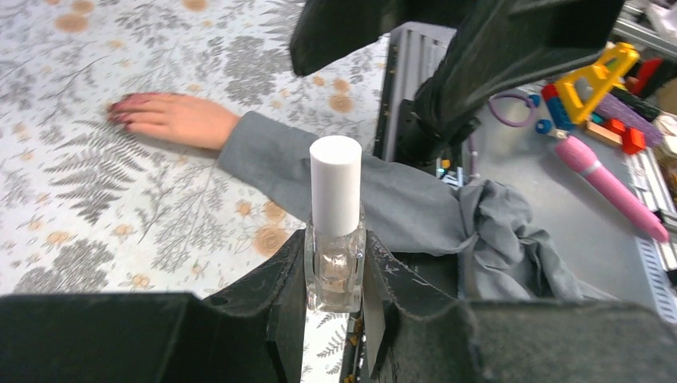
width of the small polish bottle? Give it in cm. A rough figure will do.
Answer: about 2 cm
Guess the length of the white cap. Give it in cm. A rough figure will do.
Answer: about 3 cm
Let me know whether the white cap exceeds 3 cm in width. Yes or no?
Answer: no
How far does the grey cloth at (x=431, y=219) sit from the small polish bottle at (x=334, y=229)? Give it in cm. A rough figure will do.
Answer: about 33 cm
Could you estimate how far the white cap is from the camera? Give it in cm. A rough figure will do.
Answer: about 10 cm
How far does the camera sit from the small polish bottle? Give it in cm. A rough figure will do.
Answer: about 11 cm
